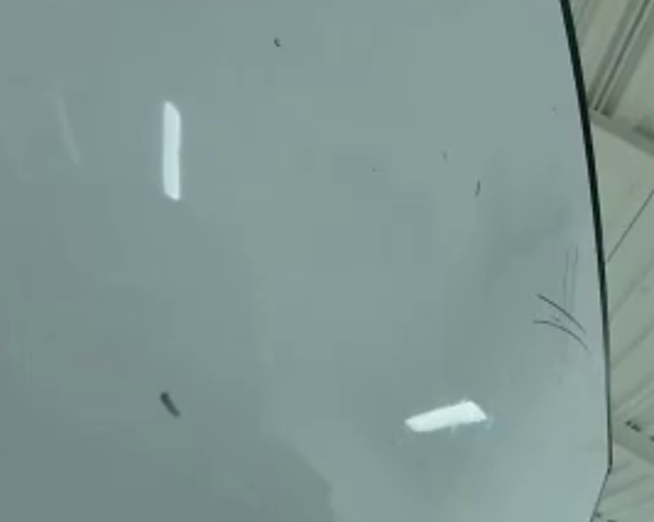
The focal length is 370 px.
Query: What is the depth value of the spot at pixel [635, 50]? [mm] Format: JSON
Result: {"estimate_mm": 1050}
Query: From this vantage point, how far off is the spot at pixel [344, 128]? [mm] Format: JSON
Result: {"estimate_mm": 174}
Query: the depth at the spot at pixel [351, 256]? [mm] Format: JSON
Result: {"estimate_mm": 176}
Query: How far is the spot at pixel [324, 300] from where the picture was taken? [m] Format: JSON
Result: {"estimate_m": 0.166}
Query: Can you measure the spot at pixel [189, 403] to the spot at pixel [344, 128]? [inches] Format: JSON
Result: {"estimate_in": 4.9}
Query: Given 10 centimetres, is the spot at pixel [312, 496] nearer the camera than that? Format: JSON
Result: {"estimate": false}
